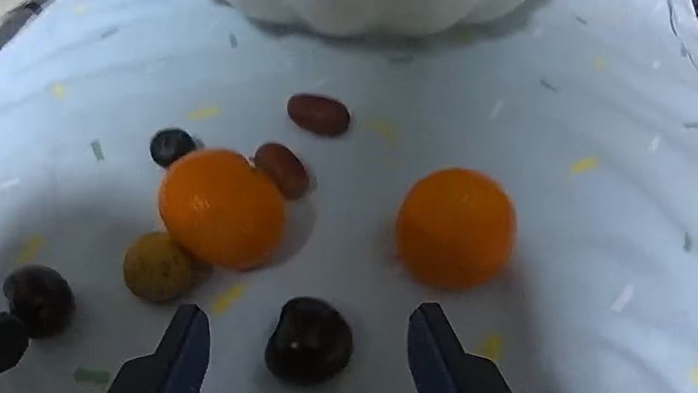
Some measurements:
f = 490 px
Question: How far from the camera would you say the dark plum at pixel x=308, y=339 is? (Unit: cm) Round it. Use a full sentence.
Answer: From the look of it, the dark plum at pixel x=308, y=339 is 15 cm from the camera.

Question: Tell me if the dark plum at pixel x=308, y=339 is wider than 1.5 cm. Answer yes or no.
Answer: yes

